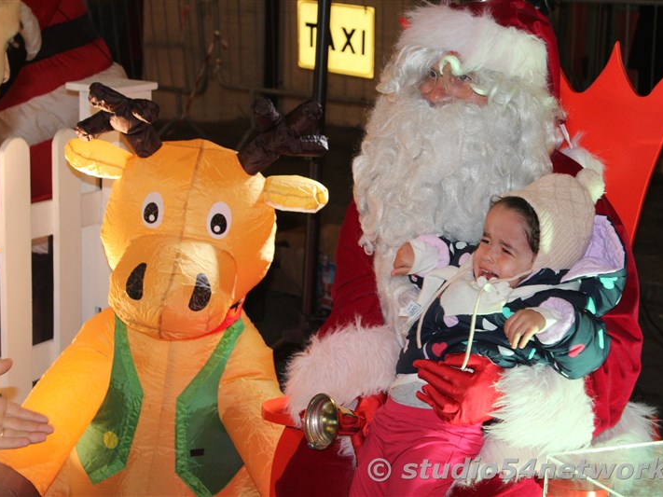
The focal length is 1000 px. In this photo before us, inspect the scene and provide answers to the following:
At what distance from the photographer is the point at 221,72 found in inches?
268

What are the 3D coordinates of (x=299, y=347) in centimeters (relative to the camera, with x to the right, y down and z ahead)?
(-12, 38, 391)

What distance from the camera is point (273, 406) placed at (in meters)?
2.28

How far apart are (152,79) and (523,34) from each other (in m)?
5.59

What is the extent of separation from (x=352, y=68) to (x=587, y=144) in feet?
6.17

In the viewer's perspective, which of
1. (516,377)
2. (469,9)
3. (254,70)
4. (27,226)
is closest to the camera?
(516,377)

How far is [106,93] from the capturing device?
2497mm

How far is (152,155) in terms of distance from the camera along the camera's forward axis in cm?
259

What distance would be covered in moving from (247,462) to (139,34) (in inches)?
173

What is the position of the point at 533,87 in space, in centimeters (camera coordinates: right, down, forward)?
(45, -36, 225)

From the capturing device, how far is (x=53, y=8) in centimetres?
395

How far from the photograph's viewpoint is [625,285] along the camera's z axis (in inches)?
82.3

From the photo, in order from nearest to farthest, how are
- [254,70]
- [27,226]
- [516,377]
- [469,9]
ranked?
[516,377], [469,9], [27,226], [254,70]

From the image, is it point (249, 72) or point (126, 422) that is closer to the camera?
point (126, 422)

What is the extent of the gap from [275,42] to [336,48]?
2.19 m

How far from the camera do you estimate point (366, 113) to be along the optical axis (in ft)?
9.08

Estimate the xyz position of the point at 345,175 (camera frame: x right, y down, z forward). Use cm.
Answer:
(9, -45, 626)

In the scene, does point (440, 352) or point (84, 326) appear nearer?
point (440, 352)

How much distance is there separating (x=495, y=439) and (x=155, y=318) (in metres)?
0.85

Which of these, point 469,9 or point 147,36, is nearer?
point 469,9

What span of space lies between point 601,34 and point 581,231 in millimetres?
5490

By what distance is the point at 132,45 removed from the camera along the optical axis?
6.27 m

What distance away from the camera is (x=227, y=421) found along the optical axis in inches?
98.4
